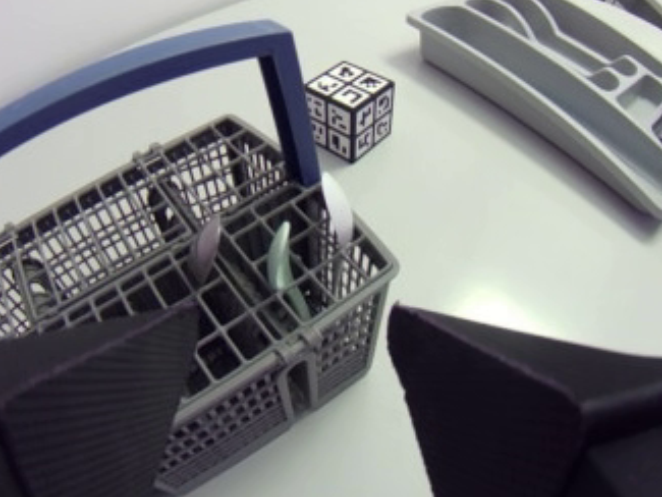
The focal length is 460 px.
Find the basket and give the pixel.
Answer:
[68,233]

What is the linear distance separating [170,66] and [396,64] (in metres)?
0.433

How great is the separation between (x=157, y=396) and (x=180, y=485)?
0.186 metres

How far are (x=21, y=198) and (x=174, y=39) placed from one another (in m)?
0.357

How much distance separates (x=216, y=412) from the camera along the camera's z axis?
0.624 ft

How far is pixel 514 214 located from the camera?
374 mm

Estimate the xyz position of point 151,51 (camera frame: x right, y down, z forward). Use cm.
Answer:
(-6.0, -6.6, 13.8)

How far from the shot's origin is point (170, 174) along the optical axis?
0.238m

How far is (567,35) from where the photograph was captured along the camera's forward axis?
57.0cm

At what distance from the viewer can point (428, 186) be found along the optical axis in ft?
1.299

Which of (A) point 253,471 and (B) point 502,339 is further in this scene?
(A) point 253,471

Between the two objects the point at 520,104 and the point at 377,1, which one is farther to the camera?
the point at 377,1

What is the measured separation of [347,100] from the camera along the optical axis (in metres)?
0.374

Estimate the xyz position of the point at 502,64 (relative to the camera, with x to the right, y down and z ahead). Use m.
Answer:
(0.211, -0.216, 0.499)

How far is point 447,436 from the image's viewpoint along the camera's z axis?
3.20 inches

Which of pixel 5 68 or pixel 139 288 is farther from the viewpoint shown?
pixel 5 68

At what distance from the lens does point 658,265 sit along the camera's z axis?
33.6 centimetres

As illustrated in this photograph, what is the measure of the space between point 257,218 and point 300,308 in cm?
4.9
